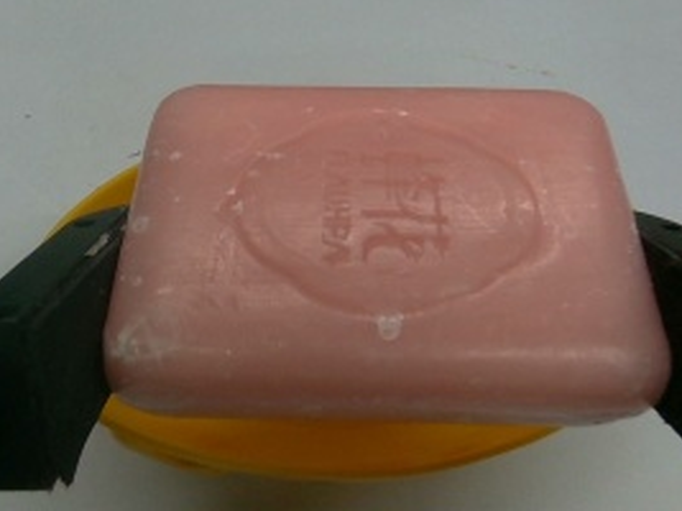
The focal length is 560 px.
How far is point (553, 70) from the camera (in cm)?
22.0
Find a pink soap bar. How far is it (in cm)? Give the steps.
Location: (384, 266)
Edges: (123, 248), (641, 259)
Apparent size = sqrt((641 - 123)^2 + (259 - 248)^2) = 518 px
Physical size: about 7.3 cm
Depth = focal length * physical size / apparent size = 560 * 7.3 / 518 = 7.9 cm
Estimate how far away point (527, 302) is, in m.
0.072
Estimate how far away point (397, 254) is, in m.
0.075
